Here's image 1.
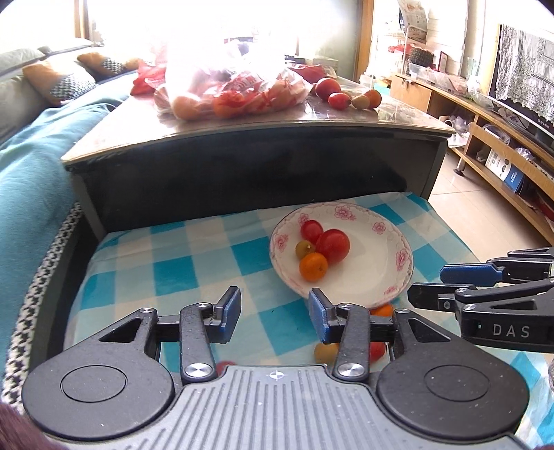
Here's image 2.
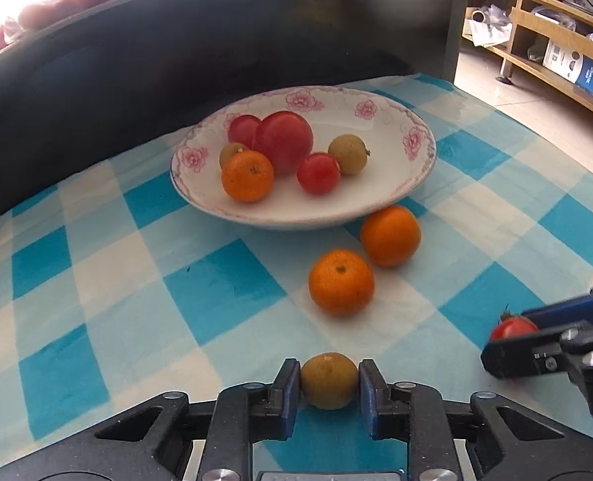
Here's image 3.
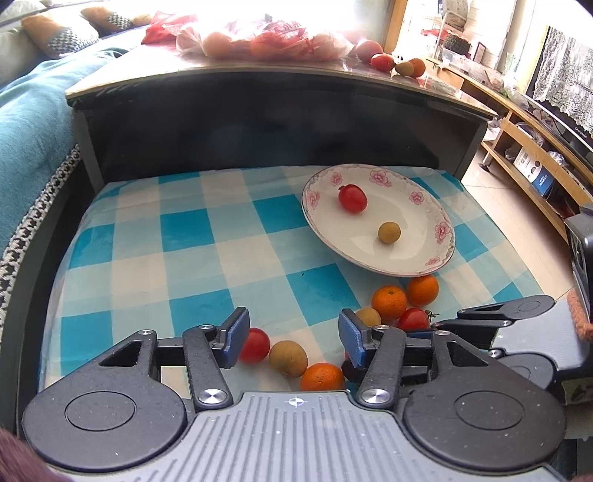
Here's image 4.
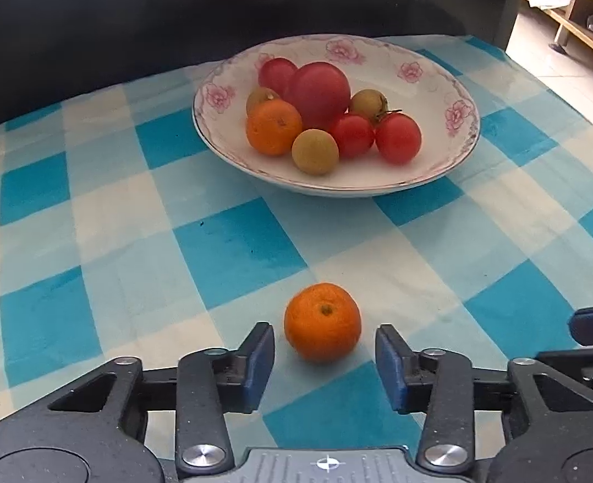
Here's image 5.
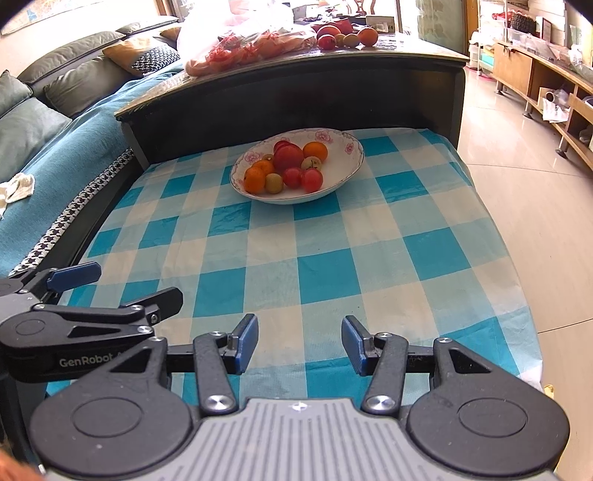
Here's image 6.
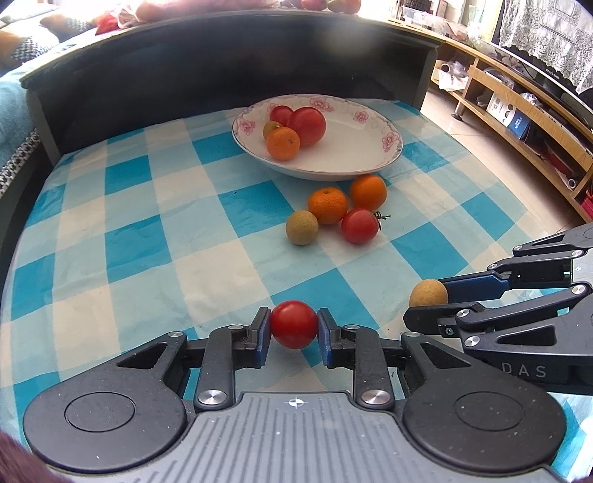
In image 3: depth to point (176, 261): 0.25 m
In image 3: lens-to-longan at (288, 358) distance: 0.19 m
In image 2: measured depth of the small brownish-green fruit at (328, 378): 0.13 m
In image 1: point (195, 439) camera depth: 0.04 m
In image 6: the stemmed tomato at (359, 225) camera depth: 0.21 m
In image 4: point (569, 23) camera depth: 0.92 m
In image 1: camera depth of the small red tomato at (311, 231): 0.33 m
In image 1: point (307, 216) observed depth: 0.36 m
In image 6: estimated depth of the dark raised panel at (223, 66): 0.29 m
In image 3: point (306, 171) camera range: 0.37 m
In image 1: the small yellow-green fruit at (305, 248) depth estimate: 0.31 m
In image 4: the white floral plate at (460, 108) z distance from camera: 0.25 m
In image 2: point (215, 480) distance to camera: 0.06 m
